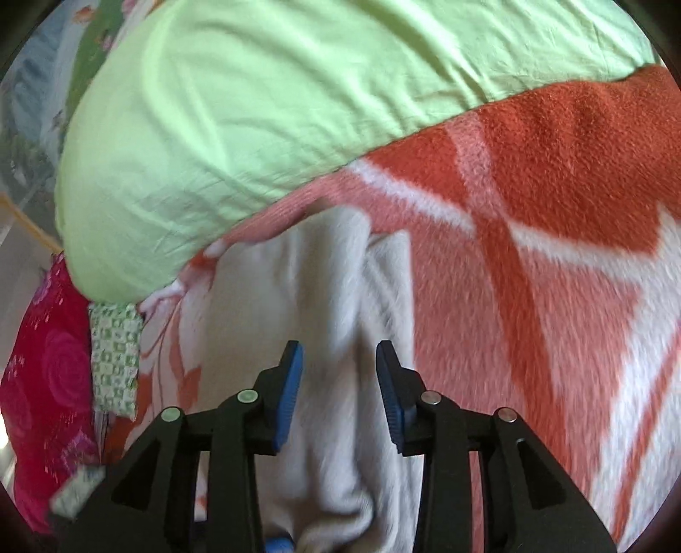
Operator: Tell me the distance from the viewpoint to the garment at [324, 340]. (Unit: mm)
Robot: 154mm or so.
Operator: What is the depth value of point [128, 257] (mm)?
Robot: That's 393mm.
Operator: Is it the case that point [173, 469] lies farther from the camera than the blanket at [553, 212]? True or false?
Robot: False.
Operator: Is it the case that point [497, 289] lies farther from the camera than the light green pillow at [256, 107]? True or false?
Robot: False.
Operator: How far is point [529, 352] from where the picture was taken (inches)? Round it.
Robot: Somewhere near 5in.
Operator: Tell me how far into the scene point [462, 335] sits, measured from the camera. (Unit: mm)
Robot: Its depth is about 152mm.
